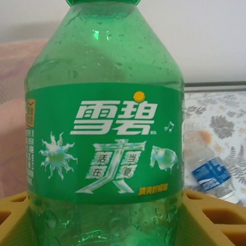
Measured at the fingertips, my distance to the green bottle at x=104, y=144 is 44 mm.
